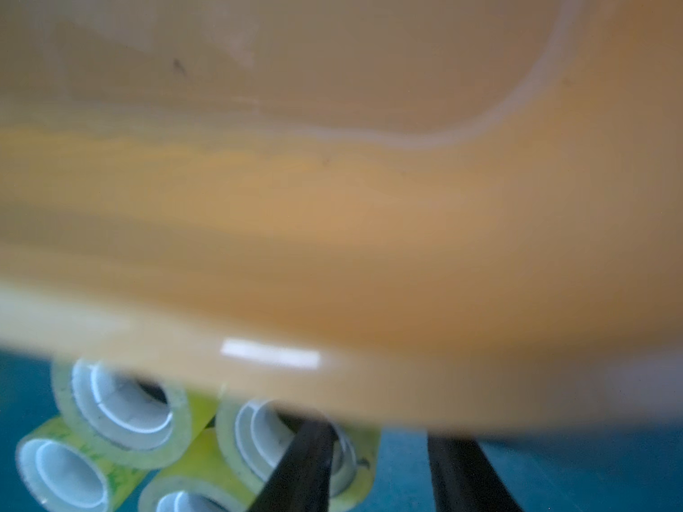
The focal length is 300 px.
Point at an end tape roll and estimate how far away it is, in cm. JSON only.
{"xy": [78, 486], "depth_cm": 11.4}
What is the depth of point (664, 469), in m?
0.09
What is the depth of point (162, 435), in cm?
9.5
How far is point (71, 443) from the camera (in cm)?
10.2
